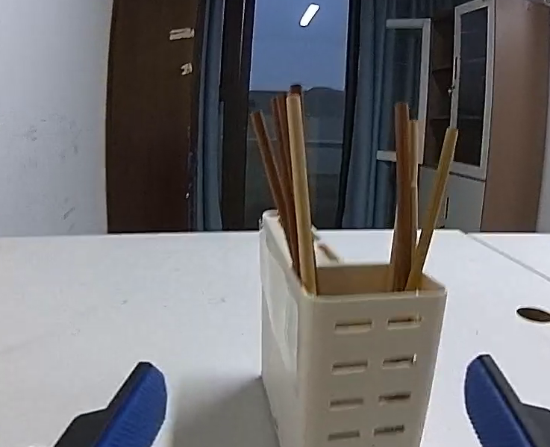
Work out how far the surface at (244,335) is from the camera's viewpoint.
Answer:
Roughly 0.516 metres
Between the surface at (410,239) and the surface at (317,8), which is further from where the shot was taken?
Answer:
The surface at (317,8)
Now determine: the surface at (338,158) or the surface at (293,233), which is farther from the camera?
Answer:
The surface at (338,158)
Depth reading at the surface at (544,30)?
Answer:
Roughly 1.995 metres
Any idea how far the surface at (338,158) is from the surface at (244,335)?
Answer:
Roughly 2.916 metres
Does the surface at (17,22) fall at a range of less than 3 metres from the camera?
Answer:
Yes
